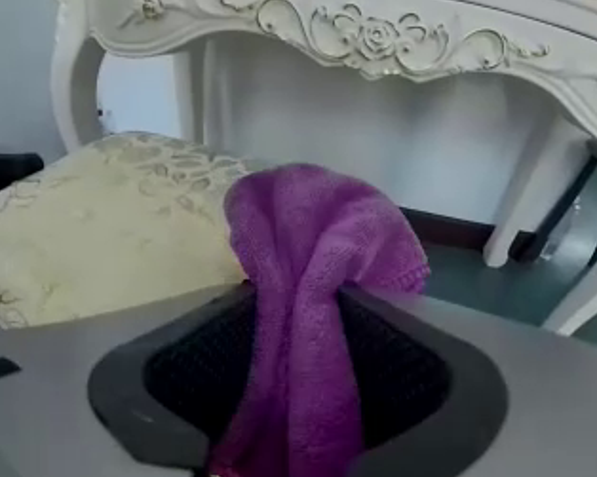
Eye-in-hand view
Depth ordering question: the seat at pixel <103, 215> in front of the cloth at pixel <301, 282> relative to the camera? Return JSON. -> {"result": false}
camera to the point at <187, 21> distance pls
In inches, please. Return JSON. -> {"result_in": 9}
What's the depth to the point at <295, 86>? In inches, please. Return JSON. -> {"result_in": 26}
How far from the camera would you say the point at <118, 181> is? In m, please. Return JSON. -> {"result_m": 0.22}
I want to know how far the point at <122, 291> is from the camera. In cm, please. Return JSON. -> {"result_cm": 15}
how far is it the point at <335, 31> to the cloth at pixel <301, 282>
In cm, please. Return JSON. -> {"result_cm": 24}
